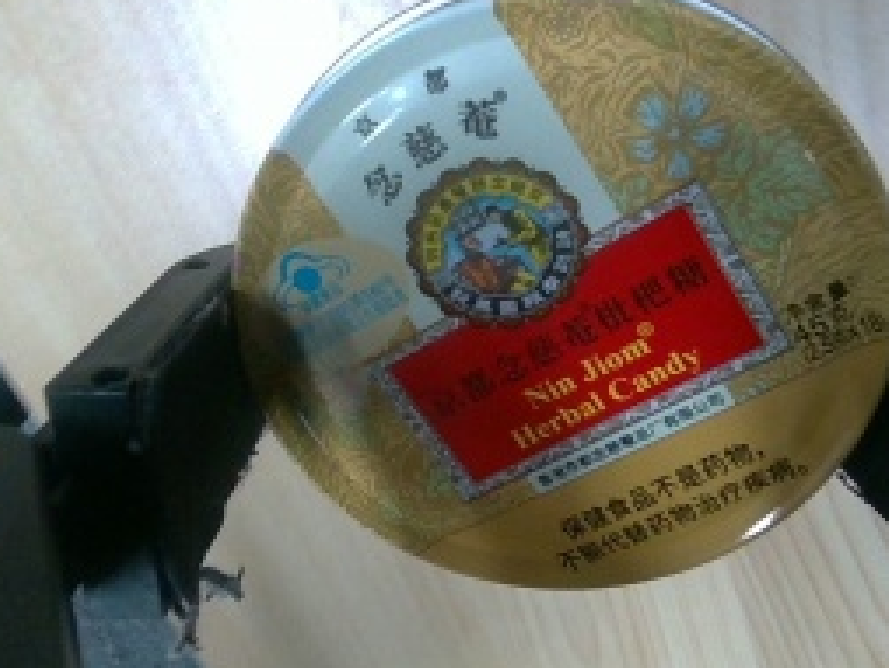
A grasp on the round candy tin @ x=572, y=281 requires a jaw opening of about 68 millimeters.
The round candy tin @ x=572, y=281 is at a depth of 77 millimeters.
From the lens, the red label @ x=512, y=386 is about 81 millimeters away.
